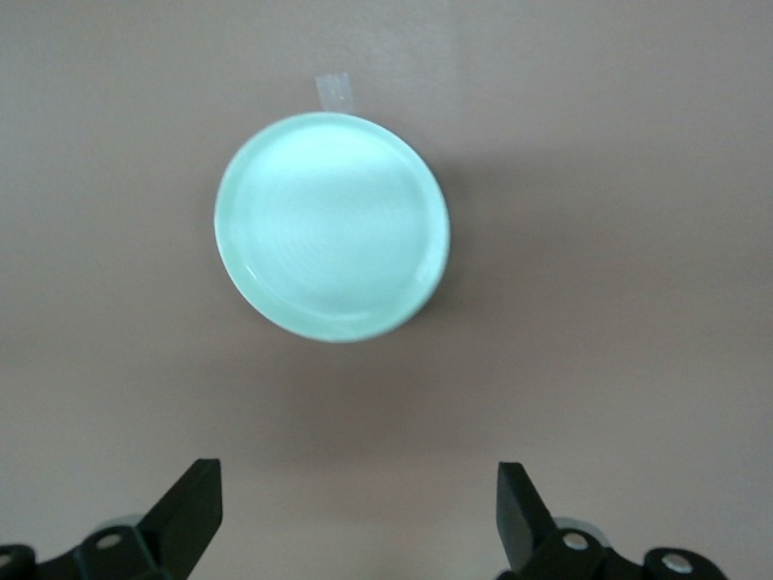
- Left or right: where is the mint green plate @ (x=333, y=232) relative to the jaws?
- left
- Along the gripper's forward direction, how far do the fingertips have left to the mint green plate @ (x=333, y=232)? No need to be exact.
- 24 centimeters
